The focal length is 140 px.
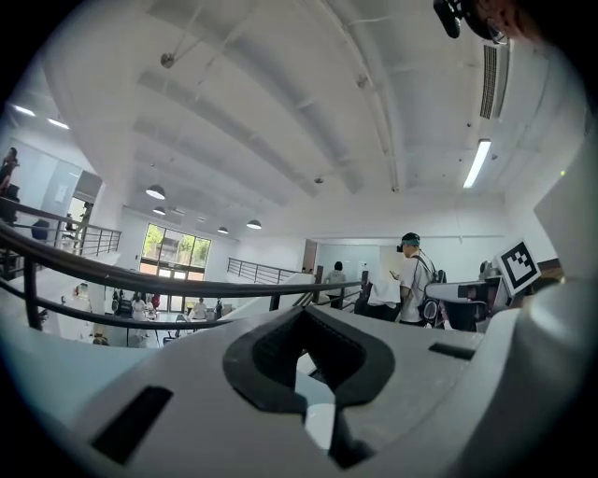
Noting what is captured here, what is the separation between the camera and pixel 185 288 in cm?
52.6

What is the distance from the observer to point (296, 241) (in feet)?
17.572

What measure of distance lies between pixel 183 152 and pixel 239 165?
167.9cm

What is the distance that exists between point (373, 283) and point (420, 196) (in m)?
3.694

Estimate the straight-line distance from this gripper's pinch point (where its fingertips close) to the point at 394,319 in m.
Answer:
1.349

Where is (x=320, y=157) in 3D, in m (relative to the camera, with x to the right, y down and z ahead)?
(0.494, -2.006, 3.234)

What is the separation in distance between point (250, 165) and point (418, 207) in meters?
4.795

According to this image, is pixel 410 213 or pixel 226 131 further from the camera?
pixel 410 213

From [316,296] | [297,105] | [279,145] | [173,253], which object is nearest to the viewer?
[297,105]

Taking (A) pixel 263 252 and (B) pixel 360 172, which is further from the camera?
(A) pixel 263 252

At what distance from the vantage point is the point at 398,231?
127.12 inches

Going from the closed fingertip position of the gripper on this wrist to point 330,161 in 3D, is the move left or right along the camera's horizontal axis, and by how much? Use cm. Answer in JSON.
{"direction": "right", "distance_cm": 67.8}

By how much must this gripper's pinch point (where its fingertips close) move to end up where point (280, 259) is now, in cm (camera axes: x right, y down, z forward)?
(-78.1, 80.4, 548.1)

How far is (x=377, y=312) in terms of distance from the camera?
0.987m

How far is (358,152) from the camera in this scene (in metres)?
2.787

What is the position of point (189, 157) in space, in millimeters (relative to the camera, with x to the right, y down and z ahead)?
(-3088, -2247, 3034)

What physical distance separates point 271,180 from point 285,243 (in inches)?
97.16

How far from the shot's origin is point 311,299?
3.992m

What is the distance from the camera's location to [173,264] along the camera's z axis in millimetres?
5450

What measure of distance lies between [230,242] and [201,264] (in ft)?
6.540

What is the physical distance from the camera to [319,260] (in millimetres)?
6450

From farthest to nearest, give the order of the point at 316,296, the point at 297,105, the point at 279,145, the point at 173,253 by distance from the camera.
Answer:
the point at 173,253, the point at 316,296, the point at 279,145, the point at 297,105

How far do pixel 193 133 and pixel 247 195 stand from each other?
2.922 meters

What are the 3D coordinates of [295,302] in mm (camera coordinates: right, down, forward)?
(-112, 1663, 3409)

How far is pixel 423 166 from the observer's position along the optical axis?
7.805 feet

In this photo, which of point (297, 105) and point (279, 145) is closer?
point (297, 105)

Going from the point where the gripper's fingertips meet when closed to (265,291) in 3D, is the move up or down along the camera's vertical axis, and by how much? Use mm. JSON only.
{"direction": "down", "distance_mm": 311}
